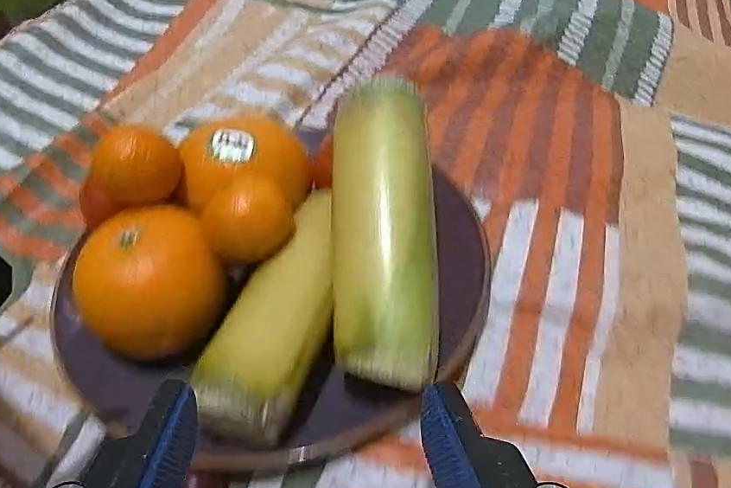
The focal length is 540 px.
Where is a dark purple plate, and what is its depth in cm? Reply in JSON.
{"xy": [342, 412], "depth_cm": 17.4}
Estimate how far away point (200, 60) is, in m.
0.378
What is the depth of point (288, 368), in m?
0.165
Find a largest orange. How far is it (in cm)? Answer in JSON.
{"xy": [149, 279], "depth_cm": 18.8}
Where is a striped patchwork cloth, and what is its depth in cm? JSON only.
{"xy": [688, 338], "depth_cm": 18.2}
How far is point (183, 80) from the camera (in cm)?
36.7
